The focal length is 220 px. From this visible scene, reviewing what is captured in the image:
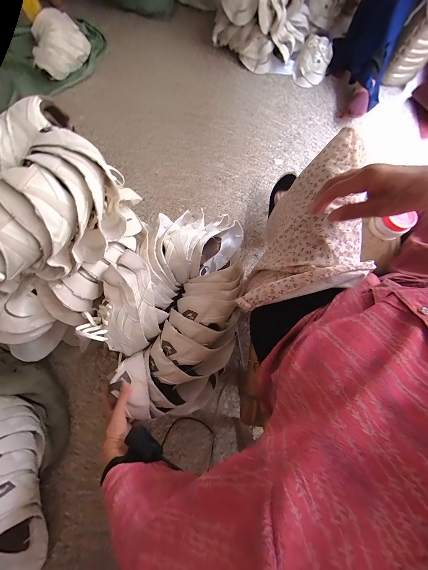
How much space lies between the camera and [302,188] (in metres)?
0.41

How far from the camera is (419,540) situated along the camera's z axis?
11.1 centimetres

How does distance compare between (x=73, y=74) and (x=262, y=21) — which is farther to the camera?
(x=73, y=74)

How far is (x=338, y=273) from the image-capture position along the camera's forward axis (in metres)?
0.34

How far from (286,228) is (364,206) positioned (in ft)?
0.48

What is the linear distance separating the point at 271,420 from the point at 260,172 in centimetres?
96.5

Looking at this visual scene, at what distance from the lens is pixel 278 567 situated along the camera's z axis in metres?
0.13

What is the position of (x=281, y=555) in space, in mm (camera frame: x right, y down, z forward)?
(38, 152, 131)

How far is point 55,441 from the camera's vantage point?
696 millimetres

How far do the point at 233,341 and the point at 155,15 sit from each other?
1.79m

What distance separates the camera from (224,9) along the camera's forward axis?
0.93 meters

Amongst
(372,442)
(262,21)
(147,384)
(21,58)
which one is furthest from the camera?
(21,58)

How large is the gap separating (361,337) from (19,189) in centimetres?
53.3

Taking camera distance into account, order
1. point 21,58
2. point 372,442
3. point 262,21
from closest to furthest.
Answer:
1. point 372,442
2. point 262,21
3. point 21,58

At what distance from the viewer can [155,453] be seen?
37.4 centimetres

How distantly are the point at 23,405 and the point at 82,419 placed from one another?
0.567ft

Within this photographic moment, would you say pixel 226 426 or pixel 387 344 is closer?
pixel 387 344

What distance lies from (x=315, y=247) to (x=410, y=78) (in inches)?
56.72

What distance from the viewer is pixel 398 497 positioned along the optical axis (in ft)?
0.42

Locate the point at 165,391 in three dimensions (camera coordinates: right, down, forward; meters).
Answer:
(-0.109, 0.241, 0.516)

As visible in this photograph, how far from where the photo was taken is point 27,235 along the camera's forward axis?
1.296ft

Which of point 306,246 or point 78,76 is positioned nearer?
point 306,246

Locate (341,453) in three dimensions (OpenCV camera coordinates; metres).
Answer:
(0.089, 0.117, 0.158)
